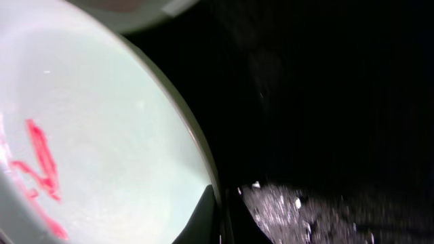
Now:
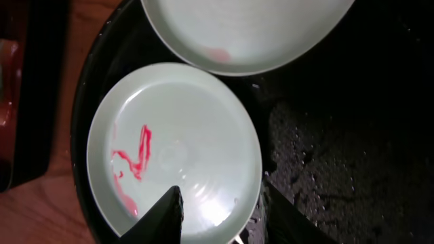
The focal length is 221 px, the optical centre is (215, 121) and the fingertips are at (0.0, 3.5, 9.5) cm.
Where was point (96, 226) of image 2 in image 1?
out of view
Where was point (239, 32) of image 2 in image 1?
out of view
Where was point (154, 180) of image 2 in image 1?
[75, 200]
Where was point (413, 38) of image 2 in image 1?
out of view
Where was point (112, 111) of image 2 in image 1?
out of view
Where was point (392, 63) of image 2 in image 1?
out of view
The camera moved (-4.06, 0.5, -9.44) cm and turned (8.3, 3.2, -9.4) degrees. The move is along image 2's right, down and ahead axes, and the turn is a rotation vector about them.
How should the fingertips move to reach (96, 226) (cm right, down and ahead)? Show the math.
Match in image 1: out of view, so can't triangulate
Depth ≈ 23.7 cm
Right of the camera ≈ -12.9 cm
Down from the camera ≈ 11.4 cm
From the fingertips = (right, down, depth) - fingertips = (-12.9, 11.4, 23.7) - (0.0, 3.5, 9.5) = (-12.9, 7.9, 14.2) cm
Would the fingertips close on that exact spot? no
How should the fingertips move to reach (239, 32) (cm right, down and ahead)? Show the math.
Match in image 1: out of view, so can't triangulate
Depth ≈ 19.1 cm
Right of the camera = (x - centre x) · depth / focal length = (239 - 215) · 19.1 / 221 = 2.1 cm
Down from the camera = (y - centre y) · depth / focal length = (32 - 121) · 19.1 / 221 = -7.7 cm
From the fingertips = (right, down, depth) - fingertips = (2.1, -7.7, 19.1) - (0.0, 3.5, 9.5) = (2.1, -11.2, 9.6) cm
Would the fingertips close on that exact spot? no
